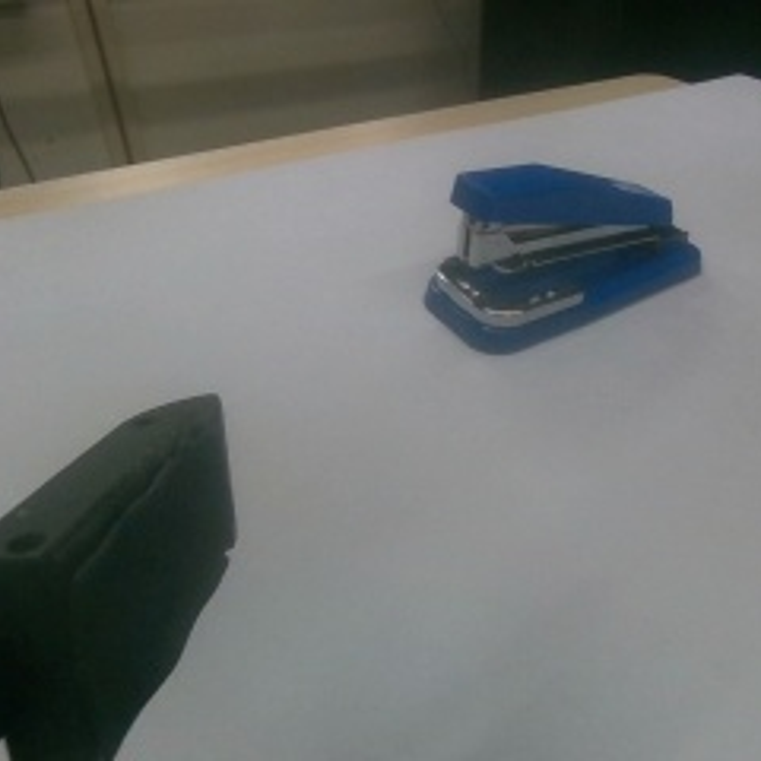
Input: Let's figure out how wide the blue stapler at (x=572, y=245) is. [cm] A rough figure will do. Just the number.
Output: 7
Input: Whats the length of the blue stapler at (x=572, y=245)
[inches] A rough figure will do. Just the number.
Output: 4
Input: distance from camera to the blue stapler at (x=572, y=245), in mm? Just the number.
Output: 298
